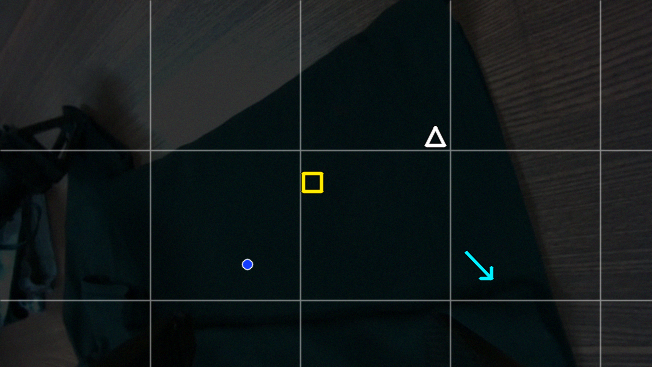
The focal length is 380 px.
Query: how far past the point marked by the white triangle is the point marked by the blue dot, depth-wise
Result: 98 mm
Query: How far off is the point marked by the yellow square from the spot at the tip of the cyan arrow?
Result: 135 mm
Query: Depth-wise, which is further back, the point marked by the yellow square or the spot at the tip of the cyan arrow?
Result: the point marked by the yellow square
